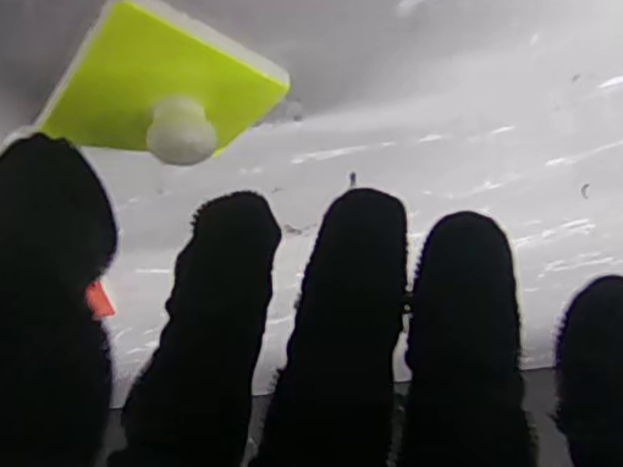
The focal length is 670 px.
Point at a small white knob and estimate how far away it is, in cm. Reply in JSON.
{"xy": [183, 139], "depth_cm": 12.8}
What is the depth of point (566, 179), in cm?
18.8
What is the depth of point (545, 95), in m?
0.147
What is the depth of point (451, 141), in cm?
16.2
